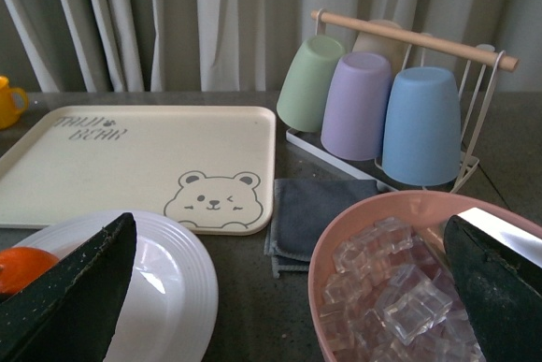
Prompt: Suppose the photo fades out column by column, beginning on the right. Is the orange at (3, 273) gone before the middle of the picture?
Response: no

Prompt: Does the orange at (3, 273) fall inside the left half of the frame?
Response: yes

